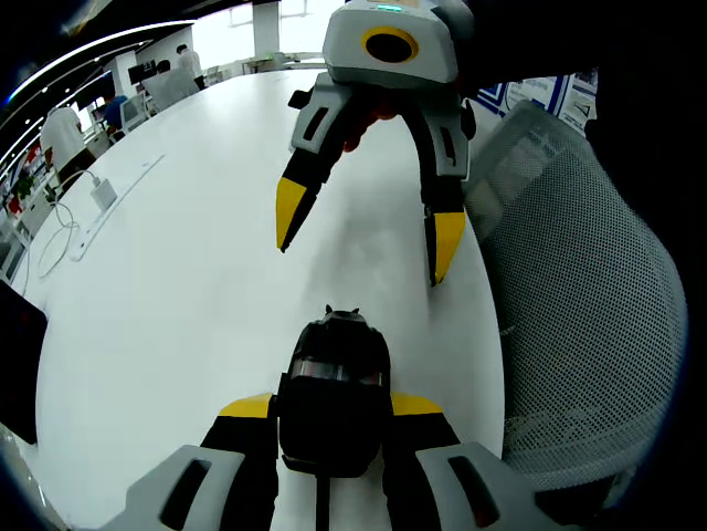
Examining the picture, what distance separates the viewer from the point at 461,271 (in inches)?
8.97

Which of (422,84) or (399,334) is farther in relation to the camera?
(399,334)

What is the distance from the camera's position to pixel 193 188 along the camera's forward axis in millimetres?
283

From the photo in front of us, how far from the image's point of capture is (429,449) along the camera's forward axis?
5.6 centimetres

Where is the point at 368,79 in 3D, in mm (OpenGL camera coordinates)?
(16, 123, -105)

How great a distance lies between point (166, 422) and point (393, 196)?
347mm

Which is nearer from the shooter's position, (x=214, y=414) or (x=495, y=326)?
(x=214, y=414)

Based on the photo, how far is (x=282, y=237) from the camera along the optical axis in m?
0.154

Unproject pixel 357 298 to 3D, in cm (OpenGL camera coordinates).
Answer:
(1.3, -1.6, -20.3)

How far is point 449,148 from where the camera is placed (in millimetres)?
118

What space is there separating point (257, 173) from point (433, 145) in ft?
0.877

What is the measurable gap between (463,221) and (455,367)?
0.119 m

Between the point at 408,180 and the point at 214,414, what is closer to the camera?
the point at 214,414

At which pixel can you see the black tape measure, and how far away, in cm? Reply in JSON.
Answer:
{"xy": [333, 387], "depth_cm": 8.2}

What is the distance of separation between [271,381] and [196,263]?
14.5cm

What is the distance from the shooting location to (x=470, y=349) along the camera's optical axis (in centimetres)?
18.2

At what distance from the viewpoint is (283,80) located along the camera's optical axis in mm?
828

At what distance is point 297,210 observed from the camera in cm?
14.7
